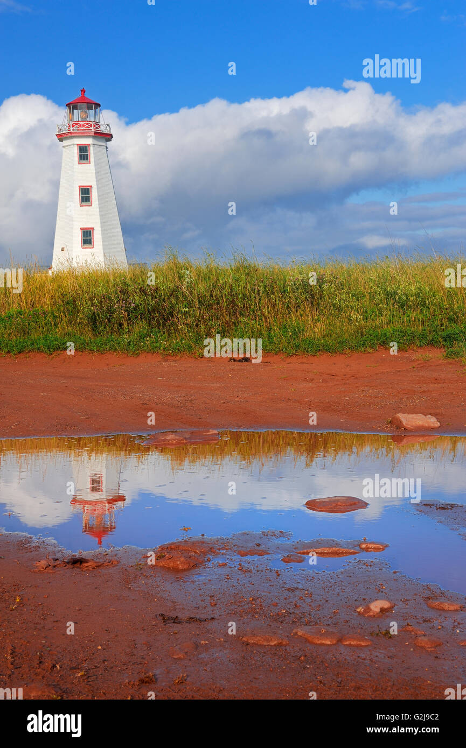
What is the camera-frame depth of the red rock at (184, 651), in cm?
332.0
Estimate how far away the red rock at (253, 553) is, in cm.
470.3
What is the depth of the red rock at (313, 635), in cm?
343.8
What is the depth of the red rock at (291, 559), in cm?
458.6
